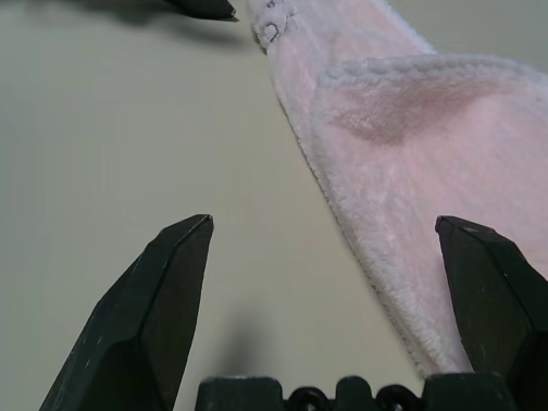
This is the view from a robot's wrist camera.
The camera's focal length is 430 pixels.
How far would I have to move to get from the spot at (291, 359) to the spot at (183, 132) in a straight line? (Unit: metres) 0.129 m.
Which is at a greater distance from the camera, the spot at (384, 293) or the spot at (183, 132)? The spot at (183, 132).
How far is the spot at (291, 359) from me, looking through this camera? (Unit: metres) 0.139 m.
